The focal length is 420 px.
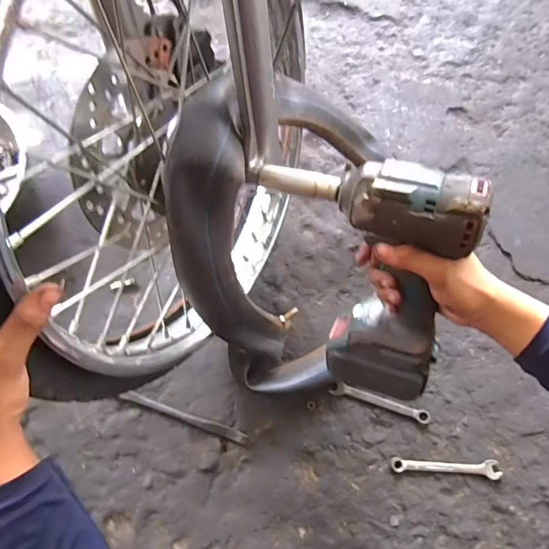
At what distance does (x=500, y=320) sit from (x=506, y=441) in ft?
1.243

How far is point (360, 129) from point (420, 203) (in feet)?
1.096

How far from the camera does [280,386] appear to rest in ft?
2.029

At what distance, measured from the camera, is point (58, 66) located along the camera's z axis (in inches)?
32.78

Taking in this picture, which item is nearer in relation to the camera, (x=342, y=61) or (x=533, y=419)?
(x=533, y=419)

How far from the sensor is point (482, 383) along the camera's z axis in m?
0.662

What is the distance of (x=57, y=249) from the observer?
76.5 centimetres

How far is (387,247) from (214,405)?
1.370 feet

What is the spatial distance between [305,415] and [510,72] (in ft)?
2.500

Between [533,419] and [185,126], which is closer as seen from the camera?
[185,126]

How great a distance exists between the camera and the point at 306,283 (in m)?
0.707

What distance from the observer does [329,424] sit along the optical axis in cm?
64.6

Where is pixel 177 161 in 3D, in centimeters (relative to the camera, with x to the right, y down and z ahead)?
(-8.4, -9.8, 36.5)

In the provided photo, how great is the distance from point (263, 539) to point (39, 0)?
3.432ft

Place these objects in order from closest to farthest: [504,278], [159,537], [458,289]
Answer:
[458,289]
[159,537]
[504,278]

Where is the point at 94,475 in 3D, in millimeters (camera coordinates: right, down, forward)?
(-267, 298, 625)

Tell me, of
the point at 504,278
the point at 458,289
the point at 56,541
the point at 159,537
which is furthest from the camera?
the point at 504,278

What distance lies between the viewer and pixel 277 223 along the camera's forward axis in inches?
25.04

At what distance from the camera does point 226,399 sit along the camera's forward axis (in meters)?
0.654

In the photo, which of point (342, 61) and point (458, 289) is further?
point (342, 61)

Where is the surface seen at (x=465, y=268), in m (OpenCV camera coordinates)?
(0.162, -0.006, 0.358)

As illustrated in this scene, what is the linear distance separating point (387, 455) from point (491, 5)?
893 mm

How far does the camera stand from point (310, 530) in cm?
60.6
